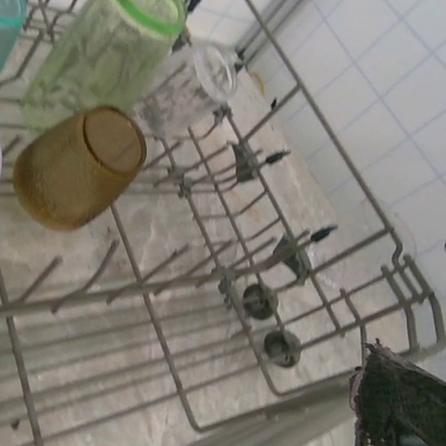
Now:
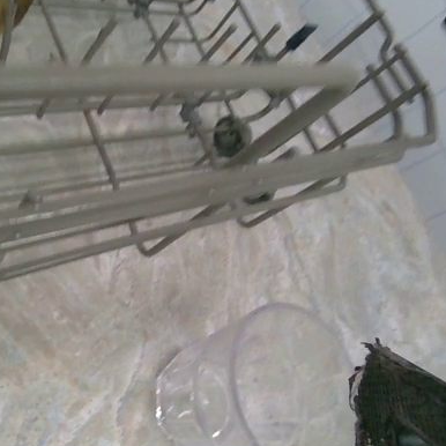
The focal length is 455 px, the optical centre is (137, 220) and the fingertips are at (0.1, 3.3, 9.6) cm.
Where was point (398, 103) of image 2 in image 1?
[410, 302]
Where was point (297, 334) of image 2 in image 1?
out of view
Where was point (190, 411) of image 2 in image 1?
out of view
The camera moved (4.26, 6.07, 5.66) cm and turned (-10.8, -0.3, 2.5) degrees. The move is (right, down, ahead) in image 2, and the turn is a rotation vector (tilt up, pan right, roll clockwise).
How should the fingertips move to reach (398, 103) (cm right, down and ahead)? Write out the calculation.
In image 1: (410, 302)
Lens distortion: small
With the camera's turn undone = (410, 302) rotated by (10.8, 0.3, -2.5) degrees = (411, 204)
Disparity in y = 204 − 103 = 101 px
Pixels from centre = 204 − 220 = -16 px
Depth = (focal length × move down − pixels from centre × move ahead) / disparity = (455 × 6.07 − (-16) × 5.66) / 101 = (2761.85 − (-90.56)) / 101 = 2852.41 / 101 = 28.2 cm
Right of the camera ≈ 16.4 cm
Down from the camera ≈ -7.4 cm
Offset = (right, down, depth) − fingertips = (16.4, -7.4, 28.2) − (0.1, 3.3, 9.6) = (16.3, -10.7, 18.6) cm
If I closed now, would that point be between the fingertips? no
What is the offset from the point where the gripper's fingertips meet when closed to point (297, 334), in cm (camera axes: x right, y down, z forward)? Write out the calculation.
In image 1: out of view, so can't triangulate
Depth ≈ 28.6 cm
Right of the camera = (x − centre x) × depth / focal length = (297 − 137) × 28.6 / 455 = 10.1 cm
Down from the camera = (y − centre y) × depth / focal length = (334 − 220) × 28.6 / 455 = 7.2 cm
Offset = (right, down, depth) − fingertips = (10.1, 7.2, 28.6) − (0.1, 3.3, 9.6) = (10.0, 3.9, 19.0) cm
If I closed now, would that point be between the fingertips? no
